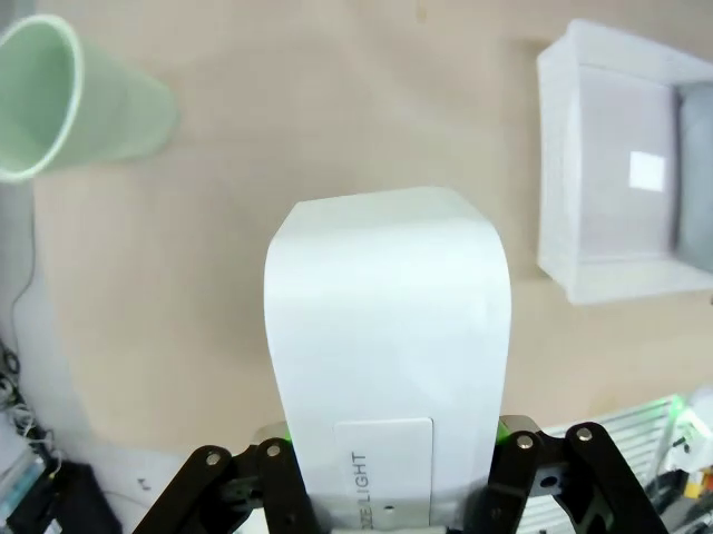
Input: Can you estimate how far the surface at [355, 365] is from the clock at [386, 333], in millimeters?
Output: ~10 millimeters
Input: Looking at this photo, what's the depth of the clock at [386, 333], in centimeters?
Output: ~7.8 centimeters
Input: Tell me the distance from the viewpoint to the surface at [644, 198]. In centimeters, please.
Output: ~33.1 centimeters
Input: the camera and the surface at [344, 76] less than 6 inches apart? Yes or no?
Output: no
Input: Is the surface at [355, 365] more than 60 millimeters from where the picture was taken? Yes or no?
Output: yes
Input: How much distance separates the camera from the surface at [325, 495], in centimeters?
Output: ~9.6 centimeters
